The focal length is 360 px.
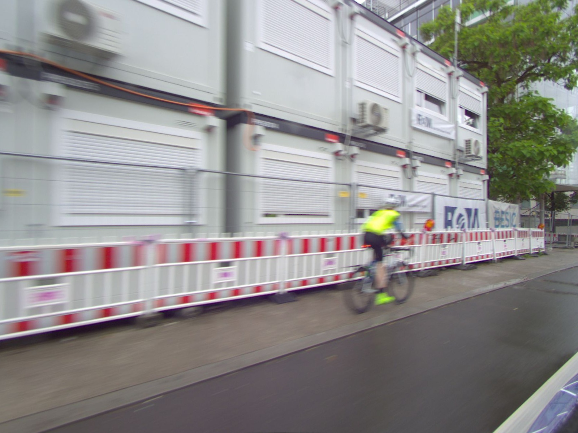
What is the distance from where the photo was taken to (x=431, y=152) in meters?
9.58

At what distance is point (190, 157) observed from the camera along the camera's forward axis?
5.12 m

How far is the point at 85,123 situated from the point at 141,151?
69 cm

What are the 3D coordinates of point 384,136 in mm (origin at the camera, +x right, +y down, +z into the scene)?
(2154, -1756, 8129)

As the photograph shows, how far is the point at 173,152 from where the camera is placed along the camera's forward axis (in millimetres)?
4972

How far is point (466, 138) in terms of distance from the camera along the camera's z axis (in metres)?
10.5

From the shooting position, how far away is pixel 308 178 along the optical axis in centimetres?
666

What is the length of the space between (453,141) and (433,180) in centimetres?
163

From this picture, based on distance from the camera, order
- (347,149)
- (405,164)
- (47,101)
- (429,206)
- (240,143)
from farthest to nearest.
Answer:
(429,206) → (405,164) → (347,149) → (240,143) → (47,101)

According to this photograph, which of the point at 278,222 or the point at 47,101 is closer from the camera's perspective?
the point at 47,101

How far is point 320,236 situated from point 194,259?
2.40 meters

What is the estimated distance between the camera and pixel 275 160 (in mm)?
6136

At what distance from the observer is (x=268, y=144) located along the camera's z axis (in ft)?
19.8

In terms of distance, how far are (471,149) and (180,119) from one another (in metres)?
9.32

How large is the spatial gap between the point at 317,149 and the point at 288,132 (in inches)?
30.4

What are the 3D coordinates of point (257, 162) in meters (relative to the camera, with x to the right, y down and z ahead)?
(-0.53, -0.85, 5.89)

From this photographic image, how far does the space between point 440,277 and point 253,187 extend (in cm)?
600

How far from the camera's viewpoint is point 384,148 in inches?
319

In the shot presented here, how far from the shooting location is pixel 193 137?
5129mm

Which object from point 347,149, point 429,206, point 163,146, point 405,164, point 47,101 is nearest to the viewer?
point 47,101

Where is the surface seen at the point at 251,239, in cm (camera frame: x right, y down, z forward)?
(-58, 34, 547)

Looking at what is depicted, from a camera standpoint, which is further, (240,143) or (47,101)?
(240,143)

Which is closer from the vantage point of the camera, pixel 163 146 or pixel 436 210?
pixel 163 146
